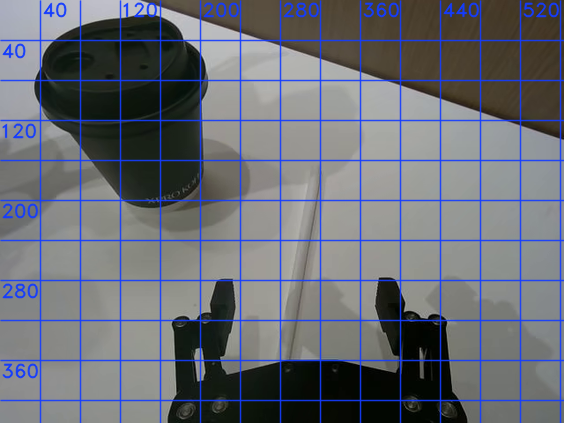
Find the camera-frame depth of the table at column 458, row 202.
approximately 27.3 cm
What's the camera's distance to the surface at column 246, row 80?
approximately 35.3 cm
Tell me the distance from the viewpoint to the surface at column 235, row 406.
approximately 10.1 cm
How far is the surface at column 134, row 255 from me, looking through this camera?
approximately 22.9 cm
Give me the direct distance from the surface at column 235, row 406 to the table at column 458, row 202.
approximately 23.8 cm
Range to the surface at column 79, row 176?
approximately 26.7 cm
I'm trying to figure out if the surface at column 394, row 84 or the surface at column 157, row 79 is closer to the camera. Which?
the surface at column 157, row 79
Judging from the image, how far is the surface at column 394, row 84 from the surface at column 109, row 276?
approximately 31.8 cm
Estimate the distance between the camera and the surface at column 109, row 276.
approximately 22.0 cm
